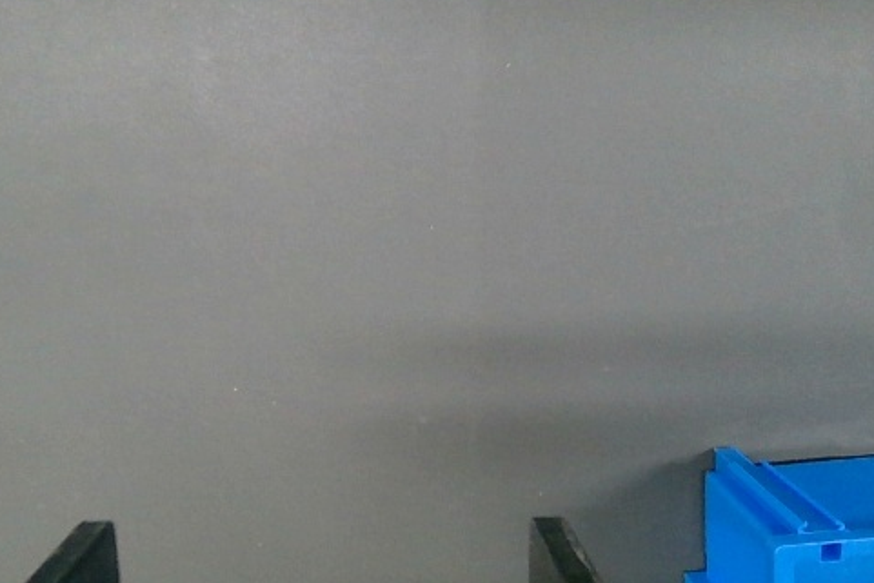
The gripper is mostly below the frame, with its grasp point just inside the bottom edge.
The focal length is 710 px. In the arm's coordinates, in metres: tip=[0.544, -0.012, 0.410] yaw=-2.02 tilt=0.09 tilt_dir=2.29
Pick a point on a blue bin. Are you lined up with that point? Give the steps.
Blue bin: pixel (827, 547)
Going straight down, the gripper lands at: (375, 292)
Offset right in the image: about 0.293 m
Offset up in the image: about -0.152 m
Image right, in the arm's axes = (cos(yaw), sin(yaw)) = (cos(-2.02), sin(-2.02)) = (-0.434, -0.901)
Image up, in the arm's axes = (-sin(yaw), cos(yaw)) = (0.901, -0.434)
Move = offset right * image right + offset up * image up = 0.293 * (-0.434, -0.901) + (-0.152) * (0.901, -0.434) = (-0.264, -0.198) m
New position = tip + move = (0.544, -0.012) + (-0.264, -0.198) = (0.280, -0.210) m
Distance to move = sqrt((-0.264)^2 + (-0.198)^2) = 0.330 m
Lined up (within 0.02 m)? 0.330 >= 0.02, so no
